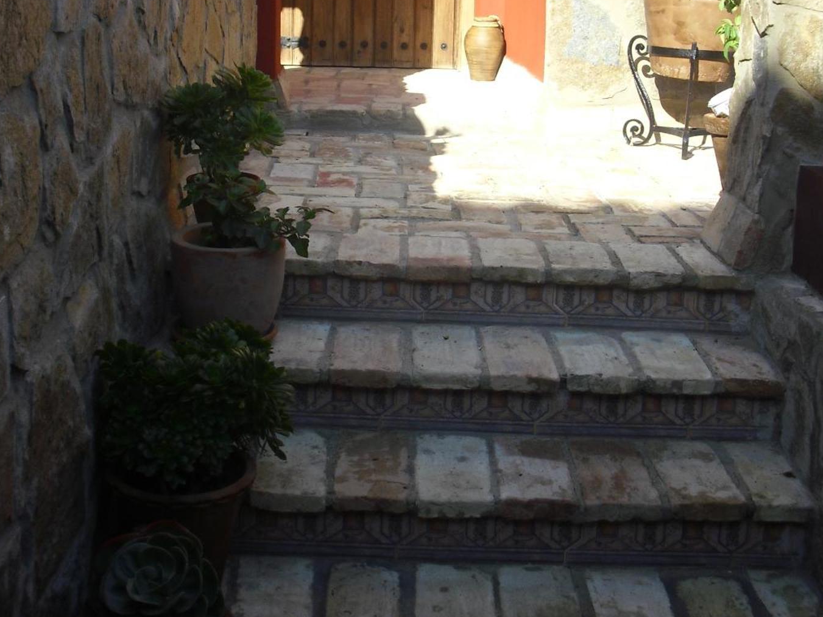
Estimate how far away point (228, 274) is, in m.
2.59
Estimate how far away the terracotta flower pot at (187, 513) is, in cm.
206.1
